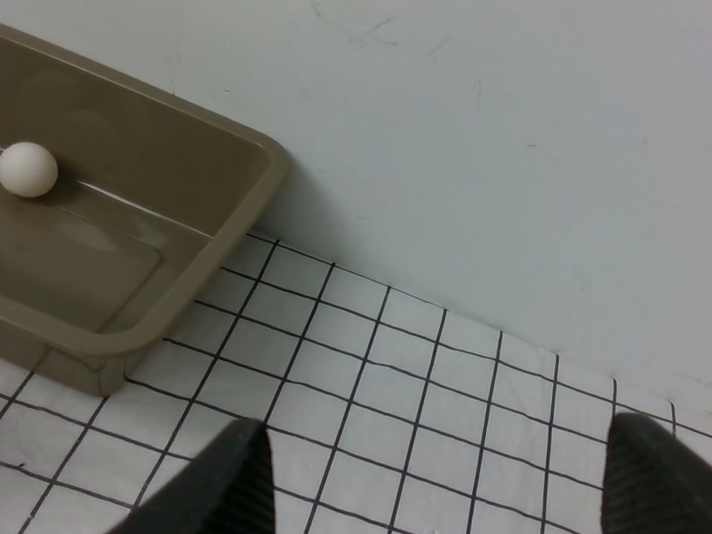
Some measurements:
Question: What's the range from the camera to the spot at pixel (698,15)? Give it in mm. Just the number.
Answer: 433

Question: Distance from camera to the spot at pixel (643,393) minus distance to the spot at pixel (83,350): what is it? Give it in mm. Just the number.
Answer: 195

Question: What's the depth to the spot at pixel (575,236)? Give it in mm. Just the number.
Answer: 551

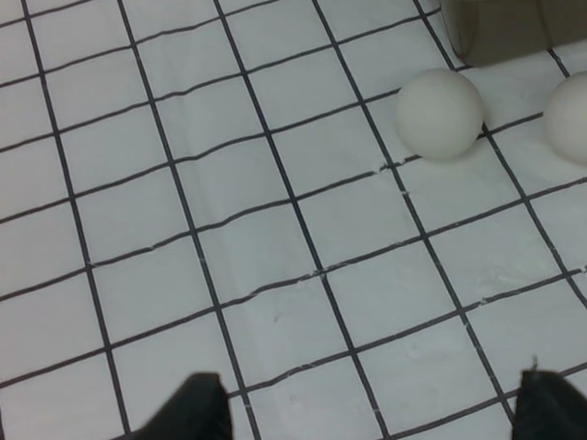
Question: What's the range from the camera to the spot at pixel (239,29)? Give it in mm. Just the number.
Answer: 454

Question: Distance from camera to the spot at pixel (163,29) minus distance to the spot at pixel (373,294): what is it? Give it in mm. Just the number.
Answer: 91

Question: What's the depth to the spot at pixel (528,438)? Give it in mm. Just the number.
Answer: 104

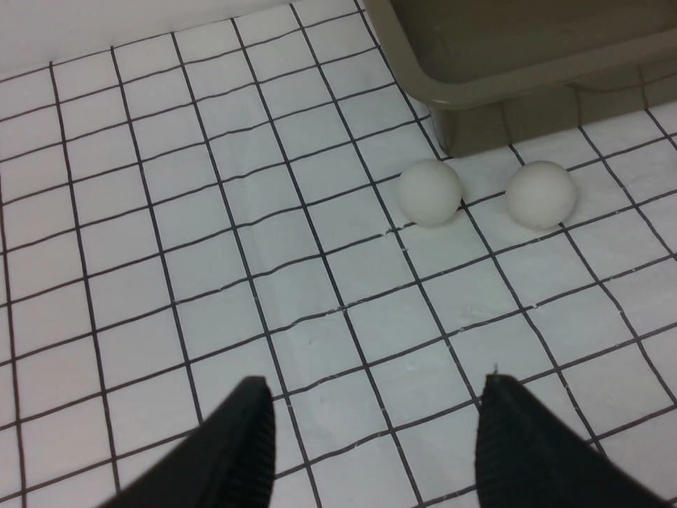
Question: What's the range from the camera to the spot at pixel (367,244)? Give it in mm. Just the number.
Answer: 399

Question: Distance from camera to the spot at pixel (453,136) minus distance to the spot at pixel (572,401): what is it? Give it in mm. Just the number.
Answer: 63

Question: What's the depth to the spot at pixel (403,293)? Give it in mm. Just the number.
Answer: 378

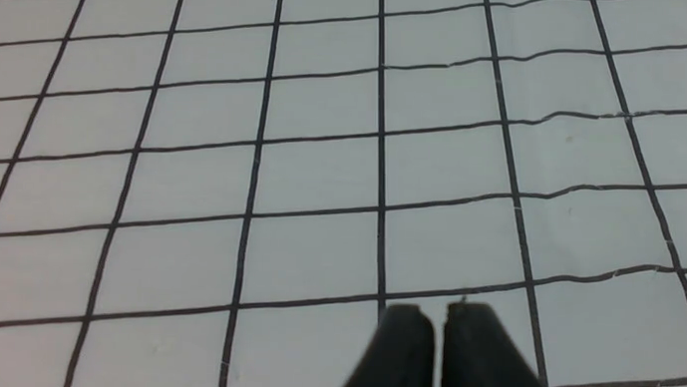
Question: What's the range from the camera to the spot at pixel (247,74)? Give it in mm. Just the number.
Answer: 385

Question: Distance from camera to the spot at pixel (448,12) minus distance to the spot at pixel (191,373): what is it? Give it in mm. Just the number.
Answer: 116

Question: What's the depth to the spot at pixel (300,305)? Give it in mm. Just the number.
Answer: 295

